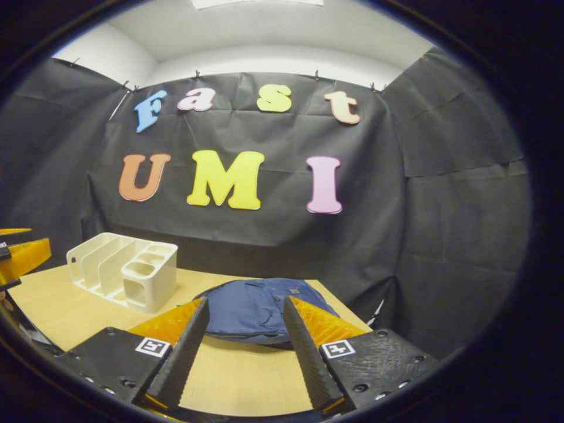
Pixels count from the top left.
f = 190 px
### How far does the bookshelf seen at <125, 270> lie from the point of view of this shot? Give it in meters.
0.334 m

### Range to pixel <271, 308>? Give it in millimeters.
391 mm

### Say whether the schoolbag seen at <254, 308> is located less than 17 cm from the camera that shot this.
no

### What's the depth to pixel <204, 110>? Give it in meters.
0.891 m

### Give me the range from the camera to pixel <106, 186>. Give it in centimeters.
75.5 cm

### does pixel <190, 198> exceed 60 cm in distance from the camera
yes

